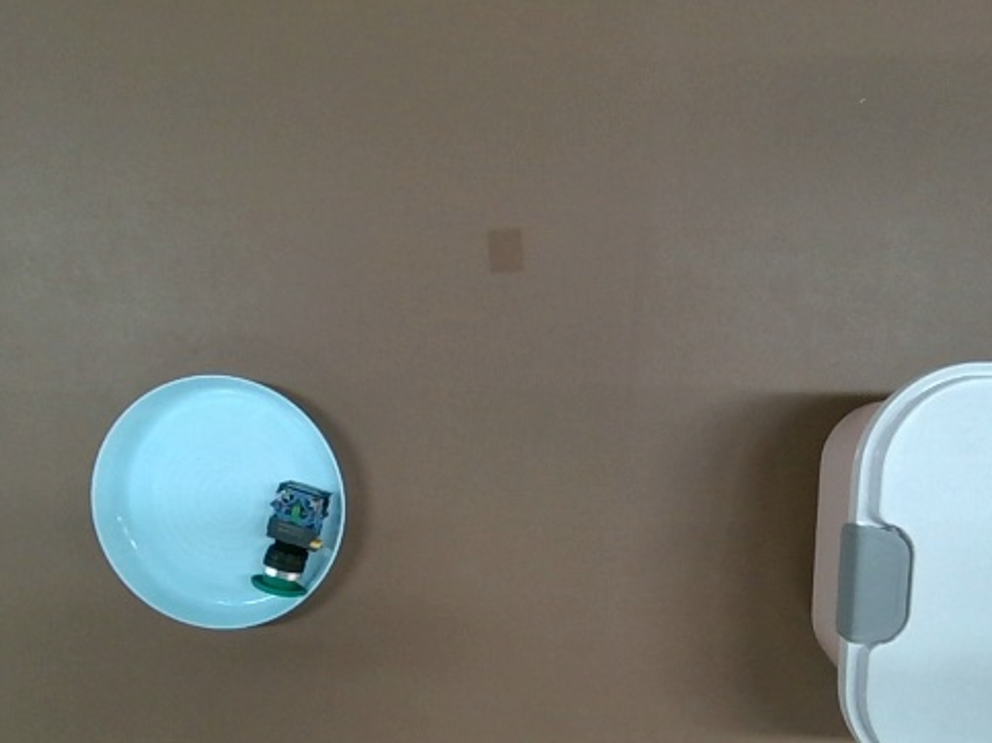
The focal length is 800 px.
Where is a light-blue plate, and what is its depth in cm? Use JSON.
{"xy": [192, 464], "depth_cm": 58.6}
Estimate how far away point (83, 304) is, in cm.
57.6
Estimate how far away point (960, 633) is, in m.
0.43
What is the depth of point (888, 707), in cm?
43.9
